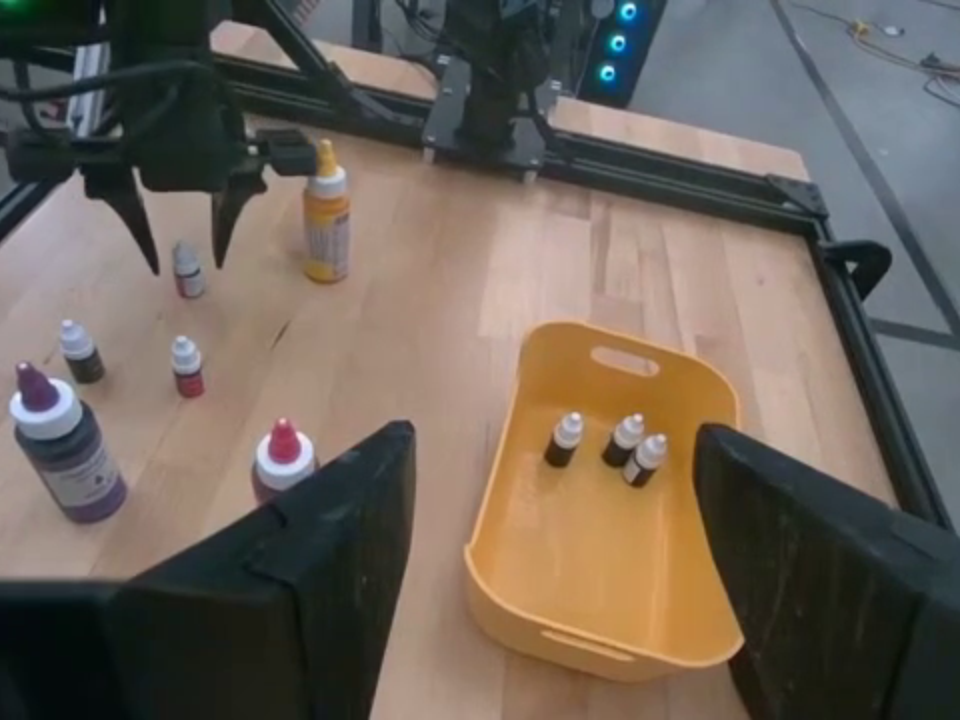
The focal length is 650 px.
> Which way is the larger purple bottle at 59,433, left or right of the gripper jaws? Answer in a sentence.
The side of the gripper that the larger purple bottle at 59,433 is on is the left.
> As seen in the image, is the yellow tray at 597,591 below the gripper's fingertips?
Yes.
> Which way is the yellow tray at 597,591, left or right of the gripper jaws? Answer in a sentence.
The side of the gripper that the yellow tray at 597,591 is on is the right.
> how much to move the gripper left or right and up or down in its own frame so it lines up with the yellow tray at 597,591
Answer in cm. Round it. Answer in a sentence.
The in-plane displacement from the gripper axis to the yellow tray at 597,591 amounts to 6 centimetres right and 22 centimetres down.
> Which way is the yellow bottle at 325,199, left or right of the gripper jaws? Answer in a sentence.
The side of the gripper that the yellow bottle at 325,199 is on is the left.
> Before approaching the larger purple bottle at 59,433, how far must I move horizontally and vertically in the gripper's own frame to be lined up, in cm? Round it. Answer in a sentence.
The sideways and vertical offset from the gripper's axis to the larger purple bottle at 59,433 is 22 centimetres left and 9 centimetres down.
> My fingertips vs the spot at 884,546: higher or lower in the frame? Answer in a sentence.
In the frame, the fingertips appear higher than the spot at 884,546.
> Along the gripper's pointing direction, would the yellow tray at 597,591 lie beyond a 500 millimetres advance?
no
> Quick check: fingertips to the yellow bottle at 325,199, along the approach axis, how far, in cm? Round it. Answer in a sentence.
In the gripper's forward direction, the gap from the tips to the yellow bottle at 325,199 measures 39 centimetres.
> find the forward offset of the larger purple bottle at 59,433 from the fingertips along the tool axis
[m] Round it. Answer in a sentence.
The axial distance from the jaws to the larger purple bottle at 59,433 is 0.18 metres.
